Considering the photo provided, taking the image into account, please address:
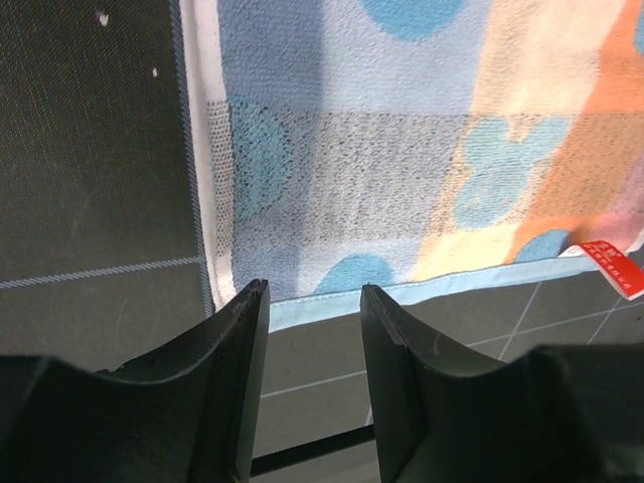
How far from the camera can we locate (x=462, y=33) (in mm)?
141

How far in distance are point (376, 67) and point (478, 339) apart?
21.2 centimetres

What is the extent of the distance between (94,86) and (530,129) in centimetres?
17.1

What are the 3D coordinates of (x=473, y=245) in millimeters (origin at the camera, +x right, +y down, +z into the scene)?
(79, 1, 207)

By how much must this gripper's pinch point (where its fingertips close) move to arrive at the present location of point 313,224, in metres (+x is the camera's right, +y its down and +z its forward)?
(-0.001, -0.026, 0.025)

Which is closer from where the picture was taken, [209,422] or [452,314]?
[209,422]

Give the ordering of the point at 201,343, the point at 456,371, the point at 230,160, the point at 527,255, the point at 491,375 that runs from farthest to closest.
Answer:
the point at 527,255 → the point at 230,160 → the point at 201,343 → the point at 456,371 → the point at 491,375

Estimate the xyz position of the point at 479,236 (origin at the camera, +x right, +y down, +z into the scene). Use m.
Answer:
(0.081, -0.004, 0.205)

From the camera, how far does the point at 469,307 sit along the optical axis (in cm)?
25.1

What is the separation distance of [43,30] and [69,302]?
0.100m

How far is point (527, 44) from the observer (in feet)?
0.492

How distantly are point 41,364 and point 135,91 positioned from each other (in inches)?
4.39

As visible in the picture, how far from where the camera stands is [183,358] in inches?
3.06

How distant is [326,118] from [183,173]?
0.056 meters

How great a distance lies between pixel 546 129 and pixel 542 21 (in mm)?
48

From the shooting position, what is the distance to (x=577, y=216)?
0.726 ft

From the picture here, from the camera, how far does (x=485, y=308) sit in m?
0.258

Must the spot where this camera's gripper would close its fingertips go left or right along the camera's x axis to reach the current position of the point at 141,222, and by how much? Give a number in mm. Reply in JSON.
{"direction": "left", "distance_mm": 65}

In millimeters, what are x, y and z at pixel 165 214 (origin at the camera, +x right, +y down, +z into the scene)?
(-60, -11, 149)

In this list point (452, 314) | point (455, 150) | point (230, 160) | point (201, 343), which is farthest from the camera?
point (452, 314)

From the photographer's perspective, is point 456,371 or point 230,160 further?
point 230,160

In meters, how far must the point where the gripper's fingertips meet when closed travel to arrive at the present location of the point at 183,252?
0.057

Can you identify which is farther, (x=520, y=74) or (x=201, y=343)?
(x=520, y=74)

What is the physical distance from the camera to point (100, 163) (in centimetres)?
13.1

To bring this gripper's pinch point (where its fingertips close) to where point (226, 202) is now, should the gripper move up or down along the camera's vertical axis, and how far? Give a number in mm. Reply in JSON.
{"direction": "up", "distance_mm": 34}

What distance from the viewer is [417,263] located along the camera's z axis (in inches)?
7.87

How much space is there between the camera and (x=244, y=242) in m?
0.168
